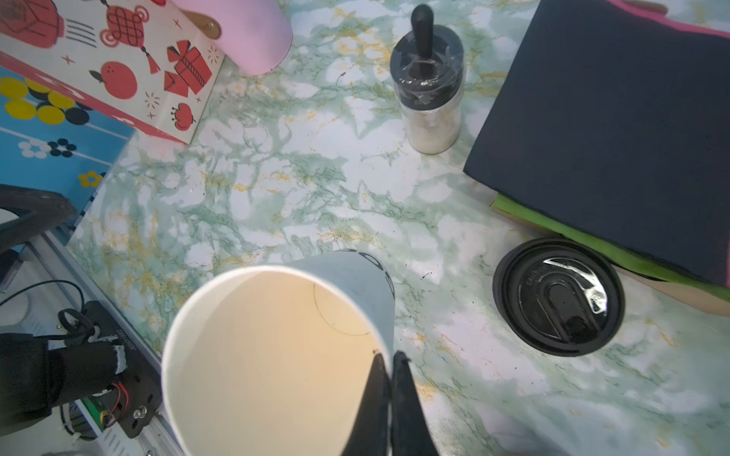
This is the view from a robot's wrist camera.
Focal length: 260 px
Query: Based on this photo, what's the distance between the black sip lid at pixel (557, 295) and the cup at pixel (268, 355)? [inches] A rough figure will do.
Result: The black sip lid at pixel (557, 295) and the cup at pixel (268, 355) sit about 8 inches from each other.
Query: Can you estimate how far the spot at pixel (560, 49) is from the spot at pixel (245, 216)? [inches] A rough figure will do.
Result: A string stretched from the spot at pixel (245, 216) to the spot at pixel (560, 49) would measure 16 inches.
Query: Is the distance from the camera to the black sip lid at pixel (557, 295) greater than the distance to the cup at pixel (268, 355)? Return a boolean.
Result: True
Query: Tell me: the spot at pixel (560, 49) or the spot at pixel (153, 365), which is nearer the camera?
Result: Looking at the spot at pixel (560, 49) and the spot at pixel (153, 365), the camera sits closer to the spot at pixel (560, 49).
Query: How much distance separates the camera from the spot at pixel (245, 216)? [inches] A rough figure will do.
Result: In camera coordinates, the spot at pixel (245, 216) has a depth of 14 inches.
Query: Where along the depth axis is the spot at pixel (662, 377), counting from the camera? [inches] A rough figure will do.
Result: The range from the camera to the spot at pixel (662, 377) is 9 inches.
Query: What's the range from the camera to the spot at pixel (532, 322)? [inches] A rough figure will do.
Result: From where the picture was taken, the spot at pixel (532, 322) is about 8 inches away.
